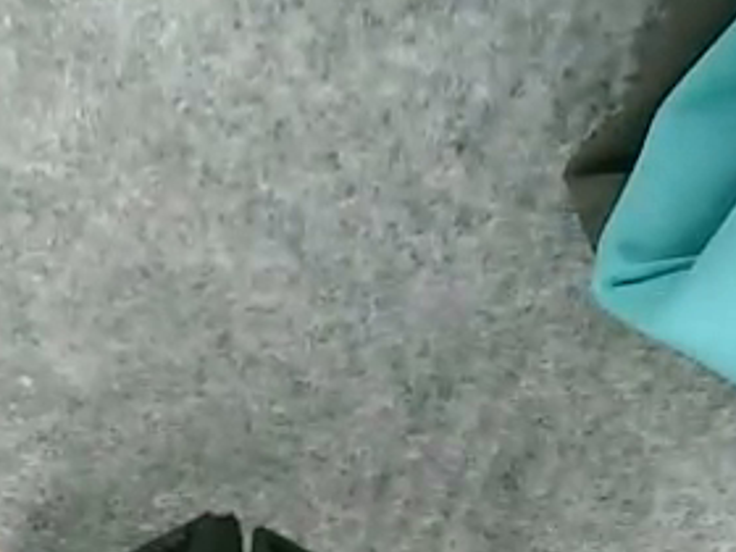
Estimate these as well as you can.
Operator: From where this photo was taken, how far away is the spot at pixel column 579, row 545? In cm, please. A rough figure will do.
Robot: about 22 cm
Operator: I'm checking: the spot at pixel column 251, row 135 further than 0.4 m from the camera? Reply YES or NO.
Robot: NO
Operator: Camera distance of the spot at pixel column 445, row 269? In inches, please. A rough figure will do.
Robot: about 8 in
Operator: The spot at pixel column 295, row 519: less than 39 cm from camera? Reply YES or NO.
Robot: YES
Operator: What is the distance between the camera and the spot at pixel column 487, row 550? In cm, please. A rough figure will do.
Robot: about 22 cm
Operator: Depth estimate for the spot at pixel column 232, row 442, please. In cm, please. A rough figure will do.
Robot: about 21 cm
